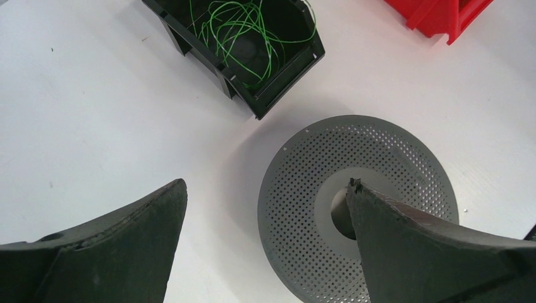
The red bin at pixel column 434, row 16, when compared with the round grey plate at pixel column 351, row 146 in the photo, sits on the right.
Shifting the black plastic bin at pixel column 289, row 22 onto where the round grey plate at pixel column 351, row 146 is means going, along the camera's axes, 6.1 centimetres right, 15.0 centimetres down and 4.3 centimetres back.
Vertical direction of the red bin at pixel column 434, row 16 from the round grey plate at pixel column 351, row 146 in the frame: up
